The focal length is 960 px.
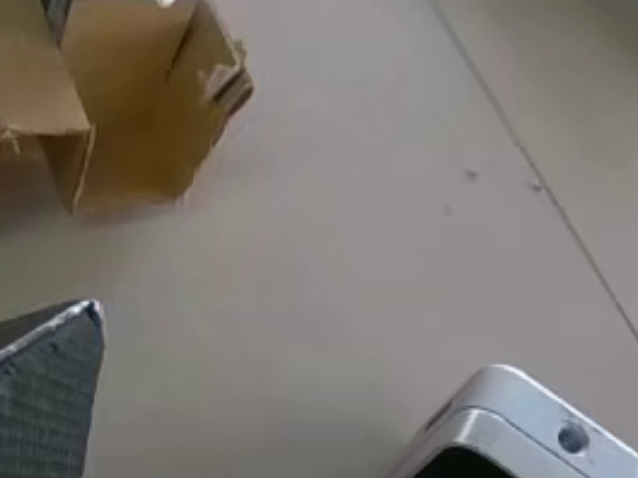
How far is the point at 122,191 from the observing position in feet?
0.696

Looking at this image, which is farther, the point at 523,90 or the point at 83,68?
the point at 523,90

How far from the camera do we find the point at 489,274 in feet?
0.802

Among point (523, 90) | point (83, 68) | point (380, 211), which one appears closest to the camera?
point (83, 68)

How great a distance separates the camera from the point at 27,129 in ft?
0.586

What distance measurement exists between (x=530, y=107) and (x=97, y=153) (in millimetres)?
141

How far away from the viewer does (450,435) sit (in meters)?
0.170

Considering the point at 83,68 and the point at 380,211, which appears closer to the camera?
the point at 83,68

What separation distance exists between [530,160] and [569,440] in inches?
4.85

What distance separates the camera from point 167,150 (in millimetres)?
216

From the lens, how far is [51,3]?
19.1cm

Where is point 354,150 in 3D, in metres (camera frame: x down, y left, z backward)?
(-0.023, -0.009, -0.253)

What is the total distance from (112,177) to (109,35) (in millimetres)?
33

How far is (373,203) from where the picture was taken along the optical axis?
0.797ft

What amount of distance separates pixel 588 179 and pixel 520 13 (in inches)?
2.81

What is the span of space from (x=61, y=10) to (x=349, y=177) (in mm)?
86

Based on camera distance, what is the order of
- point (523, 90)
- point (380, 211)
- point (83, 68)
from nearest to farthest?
point (83, 68) → point (380, 211) → point (523, 90)

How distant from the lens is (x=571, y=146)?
29.0 centimetres

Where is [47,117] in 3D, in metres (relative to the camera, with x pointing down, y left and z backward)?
(-0.023, 0.051, -0.181)

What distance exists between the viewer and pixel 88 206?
207 millimetres

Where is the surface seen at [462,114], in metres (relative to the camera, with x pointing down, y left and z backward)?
(-0.036, -0.042, -0.280)

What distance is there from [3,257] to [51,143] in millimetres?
27

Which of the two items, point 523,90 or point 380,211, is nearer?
point 380,211
